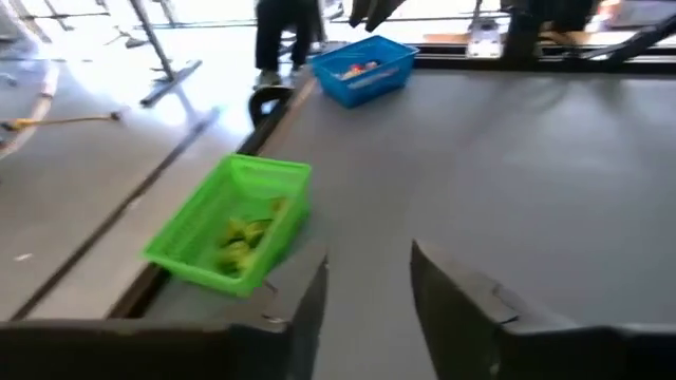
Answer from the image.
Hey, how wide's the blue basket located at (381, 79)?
166 millimeters.
